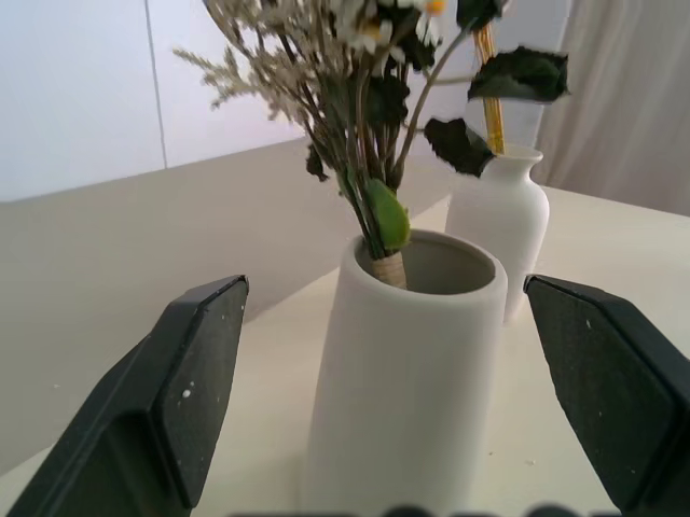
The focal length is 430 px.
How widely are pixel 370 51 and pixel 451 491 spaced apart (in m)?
0.16

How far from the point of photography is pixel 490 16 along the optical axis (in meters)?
0.14

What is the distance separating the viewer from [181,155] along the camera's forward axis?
0.70 m

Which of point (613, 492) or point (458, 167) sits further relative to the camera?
point (458, 167)

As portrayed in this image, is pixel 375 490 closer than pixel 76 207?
Yes

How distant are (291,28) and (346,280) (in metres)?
0.08

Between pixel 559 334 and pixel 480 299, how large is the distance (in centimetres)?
4.6

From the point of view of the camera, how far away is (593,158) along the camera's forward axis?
1.31 metres

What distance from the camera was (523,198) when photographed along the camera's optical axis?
315 millimetres

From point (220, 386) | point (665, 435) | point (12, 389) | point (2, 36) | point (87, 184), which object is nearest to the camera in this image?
point (665, 435)

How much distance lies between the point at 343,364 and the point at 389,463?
0.04 metres

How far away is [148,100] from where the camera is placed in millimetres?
617

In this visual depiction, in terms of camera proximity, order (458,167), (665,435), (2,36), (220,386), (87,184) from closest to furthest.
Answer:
(665,435)
(220,386)
(458,167)
(2,36)
(87,184)

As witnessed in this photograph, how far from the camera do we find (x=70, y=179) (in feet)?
1.84

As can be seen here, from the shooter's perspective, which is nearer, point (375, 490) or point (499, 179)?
point (375, 490)

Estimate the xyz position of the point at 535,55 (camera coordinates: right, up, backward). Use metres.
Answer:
(0.050, 0.055, -0.111)

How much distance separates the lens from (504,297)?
0.468ft

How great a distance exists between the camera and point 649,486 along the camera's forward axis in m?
0.06

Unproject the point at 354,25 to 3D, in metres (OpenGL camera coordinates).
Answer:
(0.002, 0.066, -0.117)

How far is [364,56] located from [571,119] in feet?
4.66

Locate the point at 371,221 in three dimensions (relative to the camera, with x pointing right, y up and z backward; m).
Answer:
(0.009, 0.014, -0.151)

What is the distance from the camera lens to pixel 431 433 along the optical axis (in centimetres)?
14.7

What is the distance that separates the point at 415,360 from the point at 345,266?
0.04 m
